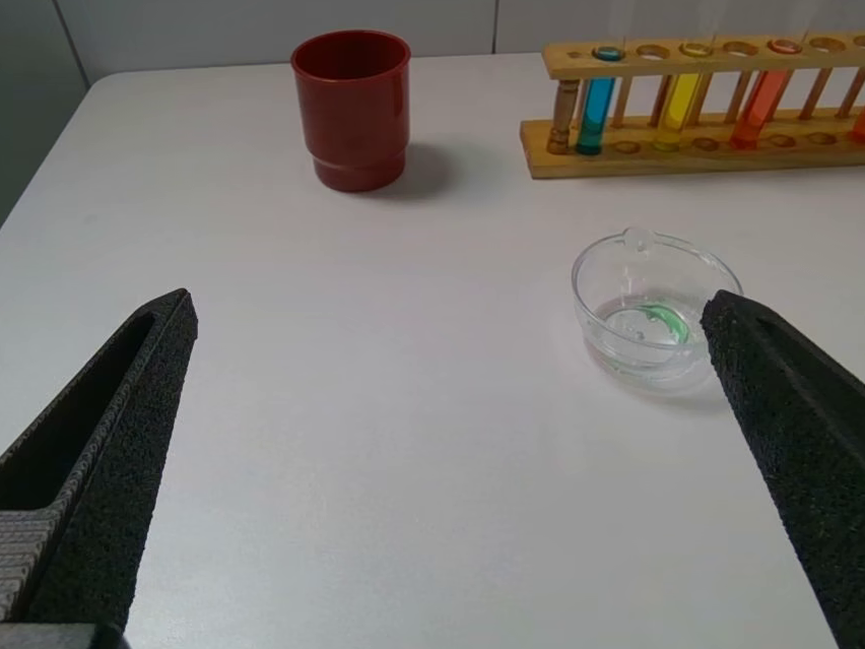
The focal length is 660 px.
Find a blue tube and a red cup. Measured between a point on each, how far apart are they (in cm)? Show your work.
Blue tube: pixel (603, 84), depth ≈ 44.1 cm
Red cup: pixel (350, 62), depth ≈ 48.0 cm
Difference in the image plane ≈ 17.6 cm
Depth difference = 48.0 - 44.1 = 3.9 cm
Straight-line distance = √(difference in the image plane² + depth difference²) = √(17.6² + 3.9²) = 18.0 cm
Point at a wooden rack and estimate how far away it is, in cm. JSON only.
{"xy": [806, 140], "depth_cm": 49.3}
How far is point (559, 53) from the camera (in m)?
0.437
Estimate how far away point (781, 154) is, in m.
0.482
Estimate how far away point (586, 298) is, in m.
0.381
